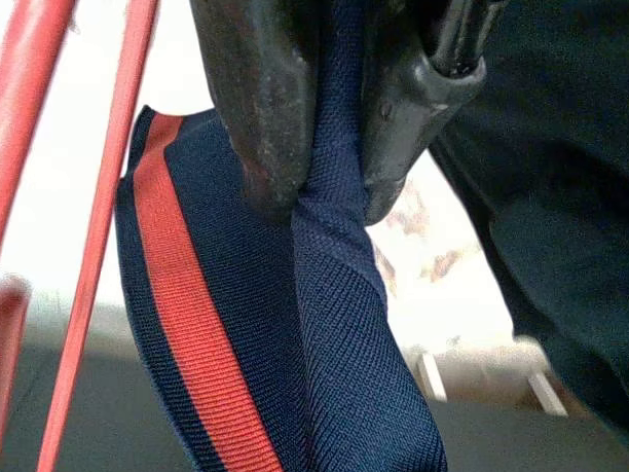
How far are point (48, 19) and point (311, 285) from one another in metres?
0.07

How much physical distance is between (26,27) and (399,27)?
0.223 ft

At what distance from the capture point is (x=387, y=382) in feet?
0.24

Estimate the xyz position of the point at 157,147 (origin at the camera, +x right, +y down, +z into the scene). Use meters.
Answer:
(-0.052, -0.029, 0.136)

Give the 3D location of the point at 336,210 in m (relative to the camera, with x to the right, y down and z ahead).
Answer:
(0.004, -0.004, 0.072)

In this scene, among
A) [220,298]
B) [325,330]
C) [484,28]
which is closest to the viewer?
[484,28]

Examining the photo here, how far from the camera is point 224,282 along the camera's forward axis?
0.334ft

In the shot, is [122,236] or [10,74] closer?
[10,74]

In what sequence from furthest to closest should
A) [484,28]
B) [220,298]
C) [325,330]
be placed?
1. [220,298]
2. [325,330]
3. [484,28]

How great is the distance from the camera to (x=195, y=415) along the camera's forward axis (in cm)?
8.7

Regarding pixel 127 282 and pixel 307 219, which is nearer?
pixel 307 219

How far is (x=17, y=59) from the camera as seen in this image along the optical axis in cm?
7.8

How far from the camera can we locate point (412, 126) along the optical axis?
0.205 ft

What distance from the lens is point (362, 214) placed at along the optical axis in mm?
75

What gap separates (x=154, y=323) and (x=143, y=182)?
0.05m

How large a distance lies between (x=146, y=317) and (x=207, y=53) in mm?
69

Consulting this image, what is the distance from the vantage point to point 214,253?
0.11m

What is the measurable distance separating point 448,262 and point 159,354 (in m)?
0.97

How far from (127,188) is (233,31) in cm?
8.8

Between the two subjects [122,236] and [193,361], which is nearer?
[193,361]

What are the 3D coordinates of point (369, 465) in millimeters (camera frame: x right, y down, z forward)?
(9, 38, 66)

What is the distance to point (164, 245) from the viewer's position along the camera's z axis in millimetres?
112

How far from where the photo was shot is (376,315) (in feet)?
0.24
